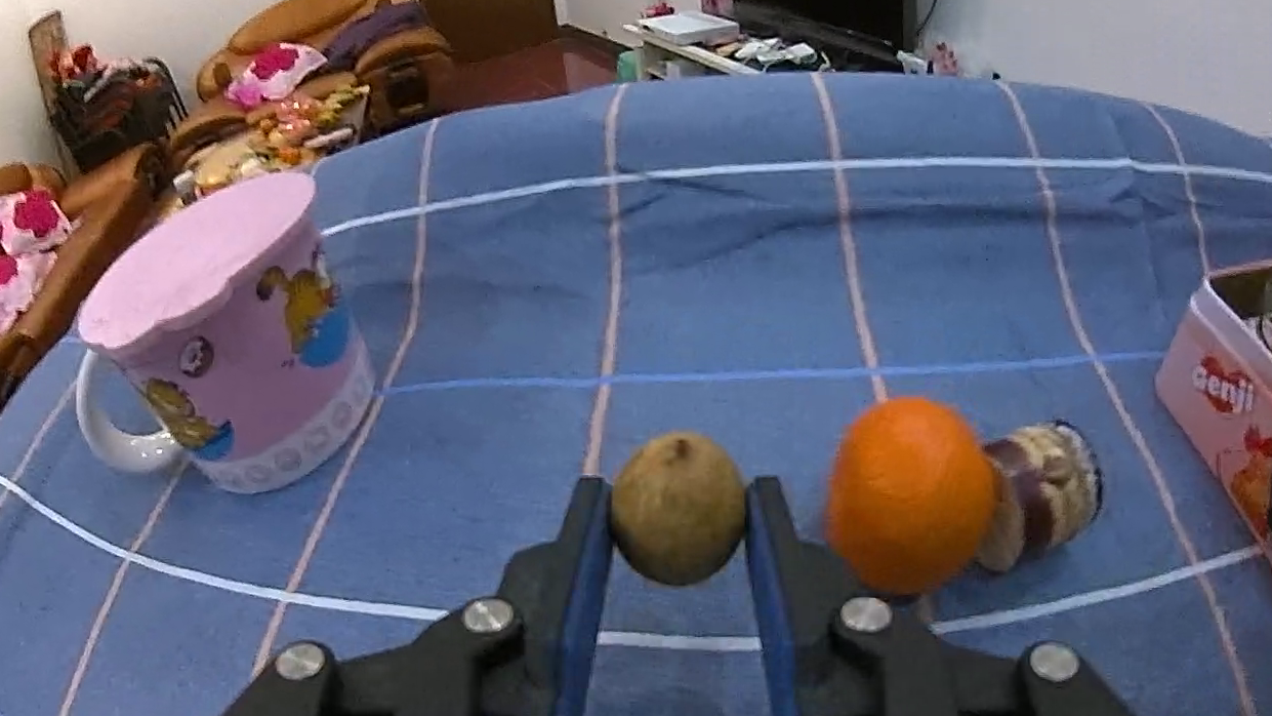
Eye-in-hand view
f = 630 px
- the small brown-green round fruit @ (x=681, y=496) physical width: 0.9 inches.
- the pink mug or the blue checked cloth in front: The pink mug.
- the small brown-green round fruit @ (x=681, y=496) distance to camera: 4.2 inches.
